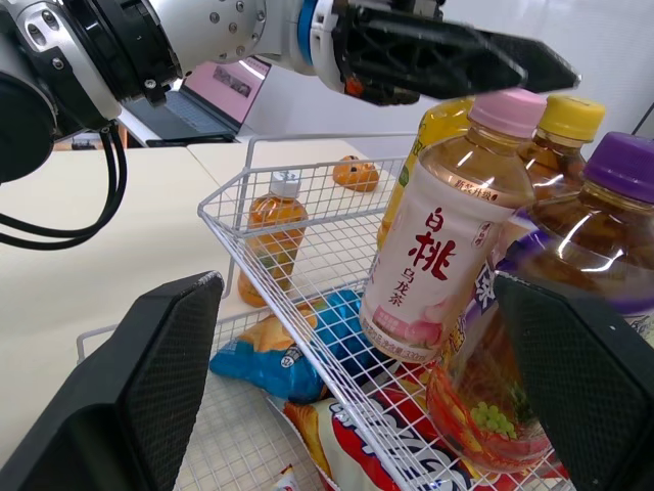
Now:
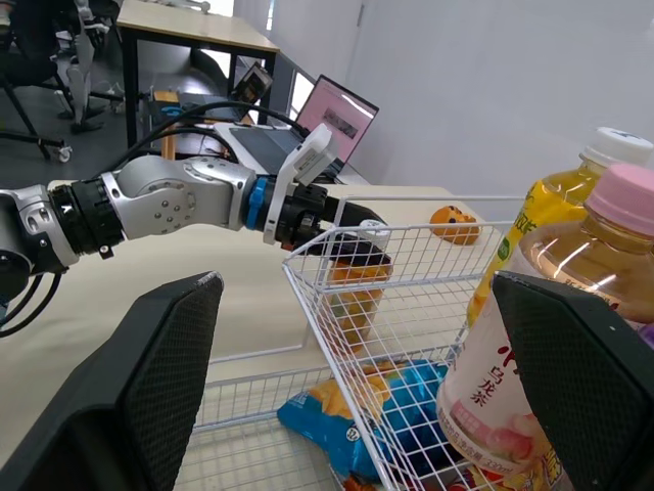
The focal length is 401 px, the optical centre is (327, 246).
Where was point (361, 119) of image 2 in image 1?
[253, 77]
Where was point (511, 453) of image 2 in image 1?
[425, 341]
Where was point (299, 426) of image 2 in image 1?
[234, 370]
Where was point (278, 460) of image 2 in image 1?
[216, 404]
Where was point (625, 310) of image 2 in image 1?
[503, 200]
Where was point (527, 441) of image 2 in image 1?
[437, 327]
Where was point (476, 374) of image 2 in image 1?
[392, 280]
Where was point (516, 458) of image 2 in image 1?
[429, 345]
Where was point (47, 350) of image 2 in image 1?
out of view
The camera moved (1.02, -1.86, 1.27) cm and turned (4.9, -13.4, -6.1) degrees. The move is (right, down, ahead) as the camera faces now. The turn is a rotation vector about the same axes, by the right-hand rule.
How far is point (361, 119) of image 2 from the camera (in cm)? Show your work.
Same point in image 1: (253, 77)
Lens distortion: small
With the camera's turn undone = (253, 77) rotated by (-4.9, 13.4, 6.1) degrees = (364, 116)
Parallax in x = 364 - 361 = 3 px, too small to triangulate
Estimated depth ≈ 114.5 cm
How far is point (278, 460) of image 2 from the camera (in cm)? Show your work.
Same point in image 1: (216, 404)
Lens distortion: small
With the camera's turn undone = (216, 404) rotated by (-4.9, 13.4, 6.1) degrees = (292, 430)
Parallax in y = 430 - 460 = -30 px
Pixels from centre = 430 - 246 = 184 px
Depth = (focal length * move down - pixels from centre * move ahead) / parallax = (401 * (-1.86) - 184 * 1.27) / (-30) = (-745.86 - 233.68) / (-30) = -979.54 / (-30) = 32.7 cm
